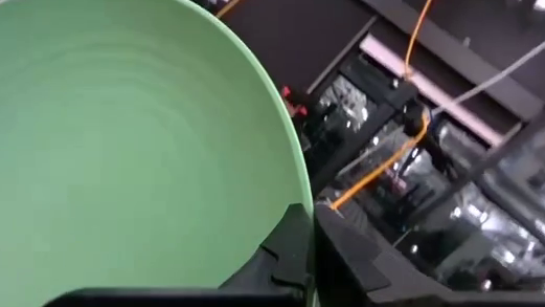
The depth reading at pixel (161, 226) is 15 cm.
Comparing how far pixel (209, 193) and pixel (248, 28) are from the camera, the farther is pixel (248, 28).
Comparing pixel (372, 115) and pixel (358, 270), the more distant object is pixel (372, 115).
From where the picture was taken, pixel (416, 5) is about 300 cm away.
